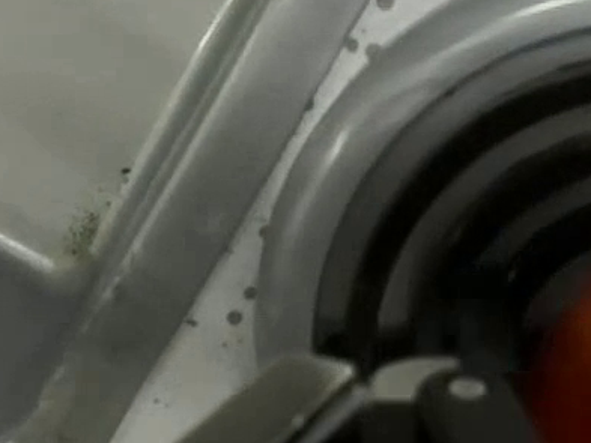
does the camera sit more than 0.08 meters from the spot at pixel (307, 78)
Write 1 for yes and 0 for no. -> 1
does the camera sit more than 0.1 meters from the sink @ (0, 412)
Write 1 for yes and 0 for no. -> 1
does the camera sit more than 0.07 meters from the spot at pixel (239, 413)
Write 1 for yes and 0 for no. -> 1
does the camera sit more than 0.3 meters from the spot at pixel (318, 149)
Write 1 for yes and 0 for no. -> 0
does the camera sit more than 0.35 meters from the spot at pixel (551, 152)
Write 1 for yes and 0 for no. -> 0
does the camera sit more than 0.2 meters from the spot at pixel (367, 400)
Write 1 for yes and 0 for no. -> 0
